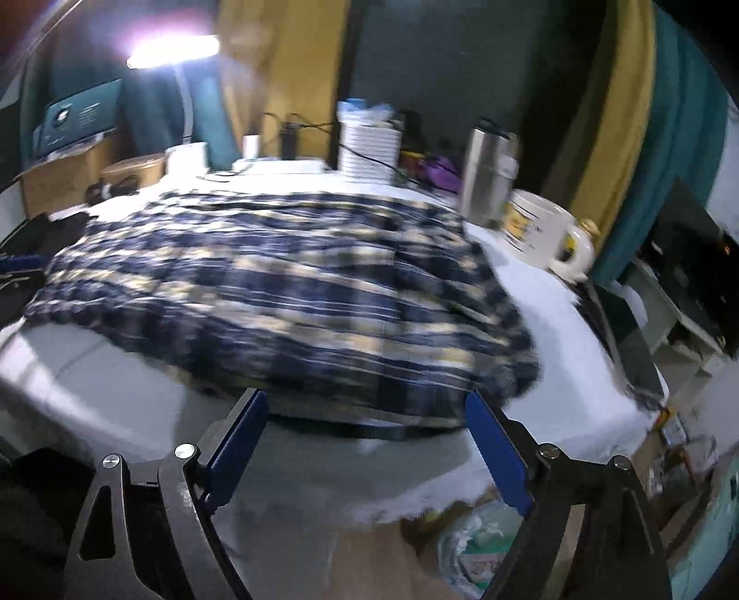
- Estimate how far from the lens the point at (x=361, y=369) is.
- 13.6 centimeters
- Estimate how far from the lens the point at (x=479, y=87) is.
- 47.3 centimeters
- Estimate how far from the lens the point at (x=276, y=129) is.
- 50.0 centimeters
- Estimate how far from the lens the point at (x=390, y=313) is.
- 18.4 centimeters
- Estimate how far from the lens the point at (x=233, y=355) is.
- 13.1 centimeters
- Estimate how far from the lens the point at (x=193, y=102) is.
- 37.0 centimeters
